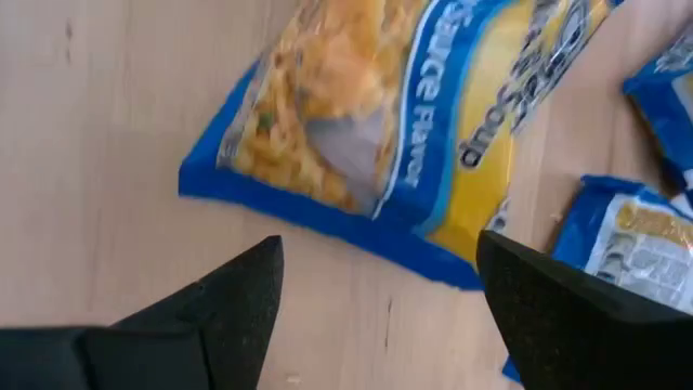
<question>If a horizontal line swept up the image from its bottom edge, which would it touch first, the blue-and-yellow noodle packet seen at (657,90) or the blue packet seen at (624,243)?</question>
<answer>The blue packet.</answer>
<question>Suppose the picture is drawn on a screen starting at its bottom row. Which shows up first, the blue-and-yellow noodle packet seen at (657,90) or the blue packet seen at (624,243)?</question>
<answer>The blue packet.</answer>
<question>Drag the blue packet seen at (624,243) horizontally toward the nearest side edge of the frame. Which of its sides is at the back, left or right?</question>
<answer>Left.</answer>
